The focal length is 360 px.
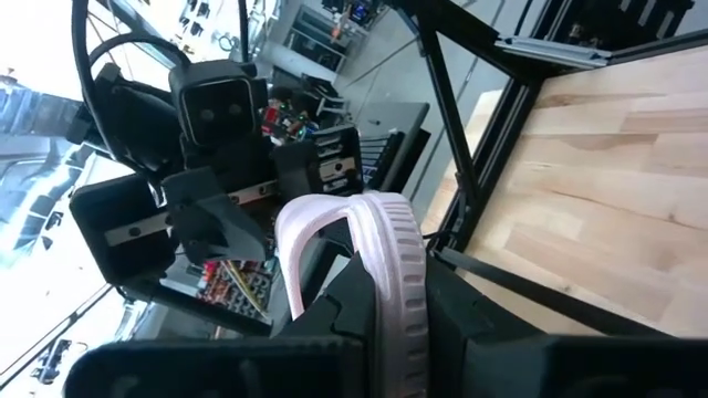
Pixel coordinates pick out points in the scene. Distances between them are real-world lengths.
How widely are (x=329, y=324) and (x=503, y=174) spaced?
582mm

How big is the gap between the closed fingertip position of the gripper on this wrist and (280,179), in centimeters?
14.7

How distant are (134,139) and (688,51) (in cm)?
54.8

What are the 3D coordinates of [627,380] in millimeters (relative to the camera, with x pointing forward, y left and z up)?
(36, -28, -18)

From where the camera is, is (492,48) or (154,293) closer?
(492,48)

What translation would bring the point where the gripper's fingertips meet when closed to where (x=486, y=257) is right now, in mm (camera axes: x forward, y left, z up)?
(434, -186, -64)

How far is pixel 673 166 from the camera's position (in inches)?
13.80

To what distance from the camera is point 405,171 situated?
2.904 ft

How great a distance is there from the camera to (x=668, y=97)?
1.260 feet

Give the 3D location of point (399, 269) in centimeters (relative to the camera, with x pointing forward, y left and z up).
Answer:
(8.7, -1.0, -1.6)

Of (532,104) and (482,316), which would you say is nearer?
(482,316)

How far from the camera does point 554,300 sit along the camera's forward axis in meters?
0.405

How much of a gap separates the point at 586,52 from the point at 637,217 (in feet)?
0.875

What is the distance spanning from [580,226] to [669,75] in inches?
7.48

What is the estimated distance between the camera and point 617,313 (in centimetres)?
34.1

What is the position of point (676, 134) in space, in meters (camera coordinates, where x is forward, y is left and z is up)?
(0.360, -0.324, 0.069)

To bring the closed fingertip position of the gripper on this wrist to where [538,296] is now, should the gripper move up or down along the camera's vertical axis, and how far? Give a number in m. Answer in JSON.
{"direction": "down", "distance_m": 0.094}

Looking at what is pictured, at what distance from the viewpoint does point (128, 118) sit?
0.247 meters

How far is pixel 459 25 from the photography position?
54.1 cm

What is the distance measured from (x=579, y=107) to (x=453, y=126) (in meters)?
0.172

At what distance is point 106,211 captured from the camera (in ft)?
0.649

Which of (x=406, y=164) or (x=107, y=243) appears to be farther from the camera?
(x=406, y=164)

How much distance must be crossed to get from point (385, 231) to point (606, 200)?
41.2 centimetres

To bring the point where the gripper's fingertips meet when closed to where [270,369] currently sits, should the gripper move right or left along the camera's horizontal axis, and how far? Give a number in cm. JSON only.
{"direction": "left", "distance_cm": 1.9}

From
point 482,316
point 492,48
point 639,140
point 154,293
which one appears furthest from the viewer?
point 154,293

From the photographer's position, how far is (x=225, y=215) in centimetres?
19.3

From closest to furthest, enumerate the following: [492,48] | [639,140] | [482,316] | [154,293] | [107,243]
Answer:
1. [482,316]
2. [107,243]
3. [639,140]
4. [492,48]
5. [154,293]
